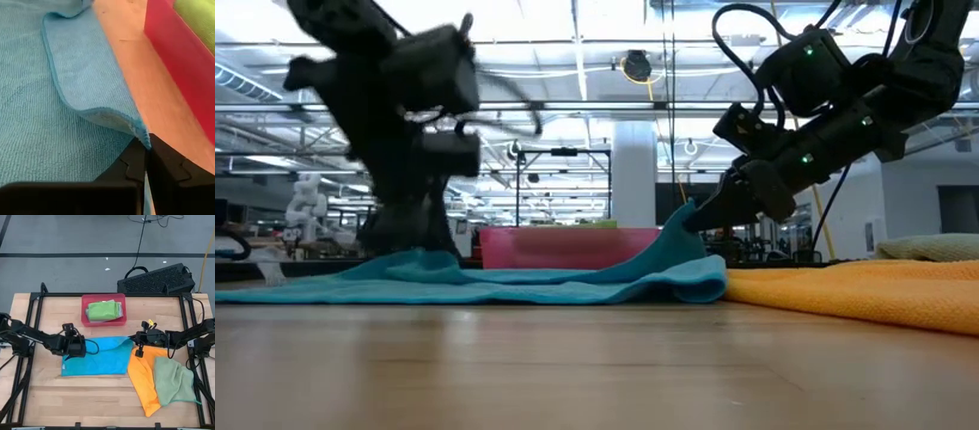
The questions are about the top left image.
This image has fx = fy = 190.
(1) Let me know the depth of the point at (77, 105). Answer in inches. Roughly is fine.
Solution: Roughly 8 in.
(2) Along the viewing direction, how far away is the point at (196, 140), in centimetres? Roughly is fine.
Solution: 19 cm, roughly.
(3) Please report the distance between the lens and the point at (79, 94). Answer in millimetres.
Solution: 205 mm.
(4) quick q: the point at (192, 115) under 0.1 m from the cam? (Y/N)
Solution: N.
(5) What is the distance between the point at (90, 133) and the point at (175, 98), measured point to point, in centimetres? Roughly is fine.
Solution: Best guess: 11 cm.
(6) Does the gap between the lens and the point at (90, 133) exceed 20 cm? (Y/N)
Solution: N.
